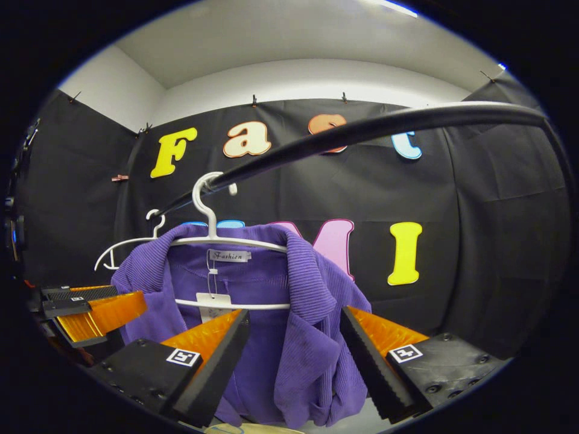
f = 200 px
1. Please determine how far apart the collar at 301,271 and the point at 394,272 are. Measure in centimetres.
62.6 centimeters
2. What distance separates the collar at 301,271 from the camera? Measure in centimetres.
19.9 centimeters
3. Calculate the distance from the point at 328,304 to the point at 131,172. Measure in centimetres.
121.4 centimeters
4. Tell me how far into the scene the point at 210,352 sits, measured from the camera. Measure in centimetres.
7.3 centimeters
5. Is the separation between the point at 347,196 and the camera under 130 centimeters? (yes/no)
yes
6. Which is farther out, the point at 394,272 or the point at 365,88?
the point at 365,88
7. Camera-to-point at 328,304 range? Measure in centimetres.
19.1 centimeters
